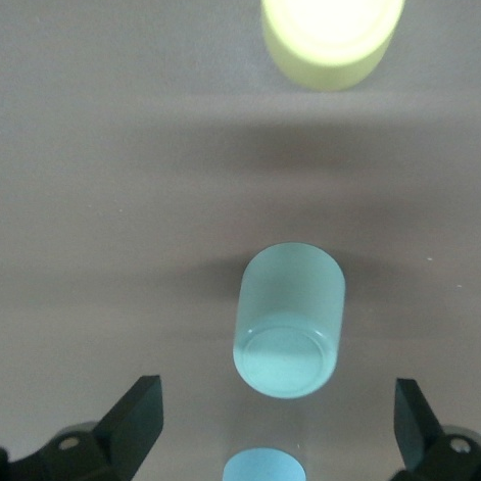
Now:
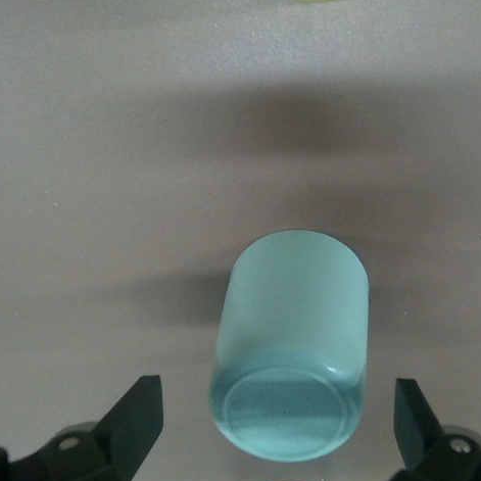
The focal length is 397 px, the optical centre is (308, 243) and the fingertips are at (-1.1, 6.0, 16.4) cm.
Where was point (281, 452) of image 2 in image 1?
[278, 390]
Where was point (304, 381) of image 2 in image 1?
[298, 337]
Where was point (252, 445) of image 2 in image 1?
[258, 382]
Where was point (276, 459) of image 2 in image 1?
[275, 394]
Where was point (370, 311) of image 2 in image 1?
[345, 310]
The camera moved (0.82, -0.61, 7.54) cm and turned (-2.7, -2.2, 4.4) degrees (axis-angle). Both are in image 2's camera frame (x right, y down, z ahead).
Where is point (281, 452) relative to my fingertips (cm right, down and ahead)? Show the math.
Match in image 1: (278, 390)
Lens distortion: small
With the camera's turn undone = (278, 390) rotated by (2.7, 2.2, -4.4) degrees = (304, 370)
Shift in y = 370 - 452 = -82 px
Pixels from centre = 370 - 243 = 127 px
Depth = (focal length × move down - pixels from centre × move ahead) / shift = (397 × (-0.61) - 127 × 7.54) / (-82) = (-242.17 - 957.58) / (-82) = -1199.75 / (-82) = 14.6 cm
Right of the camera = (x - centre x) × depth / focal length = (281 - 308) × 14.6 / 397 = -1.0 cm
Down from the camera = (y - centre y) × depth / focal length = (452 - 243) × 14.6 / 397 = 7.7 cm
From the fingertips = (right, down, depth) - fingertips = (-1.0, 7.7, 14.6) - (-1.1, 6.0, 16.4) = (0.1, 1.7, -1.8) cm
Would closing now pinch that exact spot? maybe
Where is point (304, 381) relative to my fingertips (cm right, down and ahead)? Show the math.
Match in image 1: (298, 337)
Lens distortion: small
With the camera's turn undone = (298, 337) rotated by (2.7, 2.2, -4.4) degrees = (320, 317)
Shift in y = 317 - 381 = -64 px
Pixels from centre = 317 - 243 = 74 px
Depth = (focal length × move down - pixels from centre × move ahead) / shift = (397 × (-0.61) - 74 × 7.54) / (-64) = (-242.17 - 557.96) / (-64) = -800.13 / (-64) = 12.5 cm
Right of the camera = (x - centre x) × depth / focal length = (304 - 308) × 12.5 / 397 = -0.1 cm
Down from the camera = (y - centre y) × depth / focal length = (381 - 243) × 12.5 / 397 = 4.3 cm
From the fingertips = (right, down, depth) - fingertips = (-0.1, 4.3, 12.5) - (-1.1, 6.0, 16.4) = (1.0, -1.7, -3.9) cm
Would closing now pinch that exact spot? no
